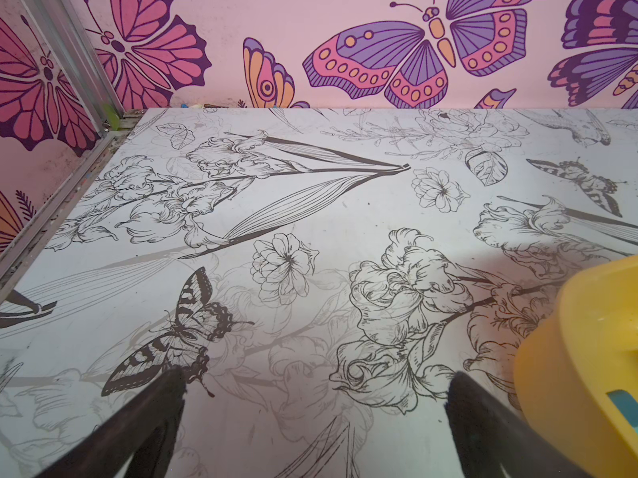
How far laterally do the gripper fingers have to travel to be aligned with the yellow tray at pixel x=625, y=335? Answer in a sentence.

The side-to-side move that centers the gripper on the yellow tray at pixel x=625, y=335 is 20.6 centimetres right.

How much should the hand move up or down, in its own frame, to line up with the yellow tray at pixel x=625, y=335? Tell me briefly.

It's 5.1 centimetres down.

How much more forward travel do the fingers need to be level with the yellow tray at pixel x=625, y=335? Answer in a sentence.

For the fingertips to be even with the yellow tray at pixel x=625, y=335, the arm must advance 7.1 centimetres.

